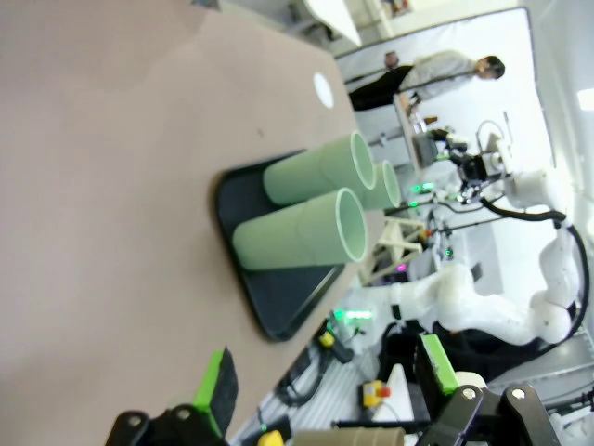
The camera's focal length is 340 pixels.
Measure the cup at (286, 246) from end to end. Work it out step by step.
Physical size ~ 17.0 cm
Edge pixels: (240, 263), (364, 220)
Apparent size = sqrt((364 - 240)**2 + (263 - 220)**2) = 131 px
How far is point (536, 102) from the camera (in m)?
2.72
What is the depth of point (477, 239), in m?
2.34
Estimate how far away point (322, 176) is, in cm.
47.3
